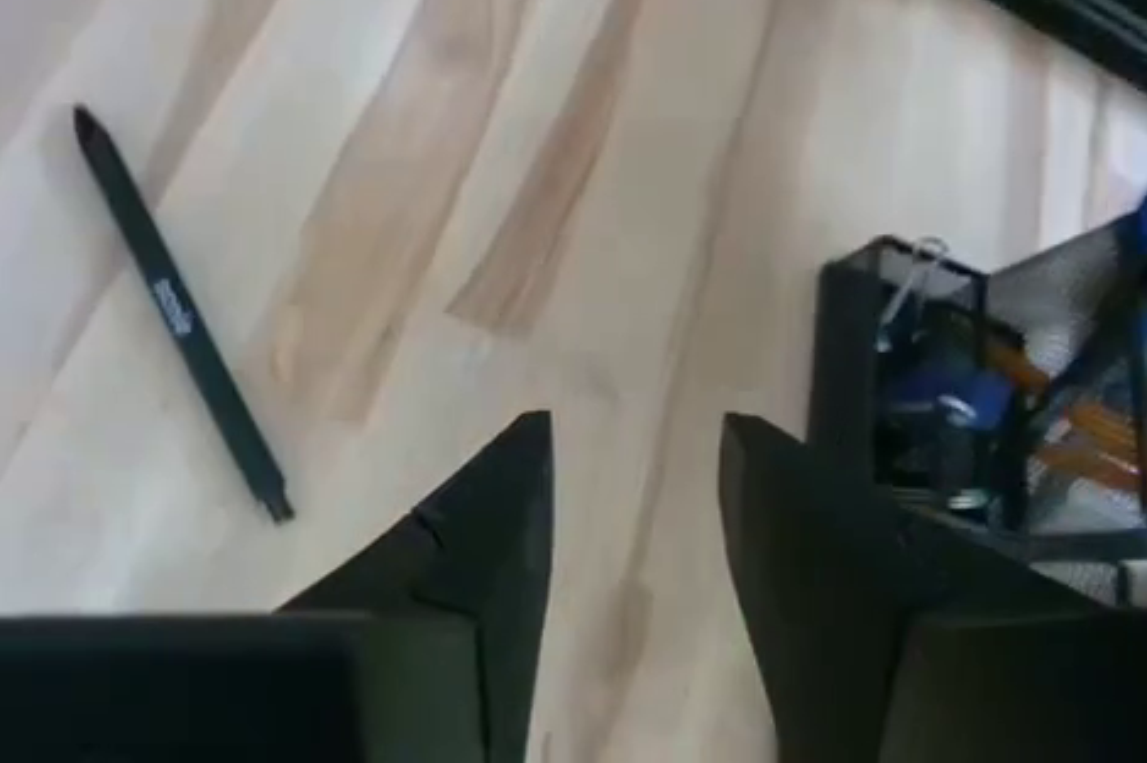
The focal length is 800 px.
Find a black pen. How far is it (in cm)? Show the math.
Location: (147, 248)
Edge pixels: (75, 106), (284, 519)
Size in pixels = √((284 − 75)² + (519 − 106)²) = 463 px
Physical size ≈ 14.6 cm
Distance from the camera = focal length × physical size / size in pixels = 800 × 14.6 / 463 = 25.2 cm
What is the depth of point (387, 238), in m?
0.275
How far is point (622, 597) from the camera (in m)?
0.267
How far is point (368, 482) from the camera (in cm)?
25.1
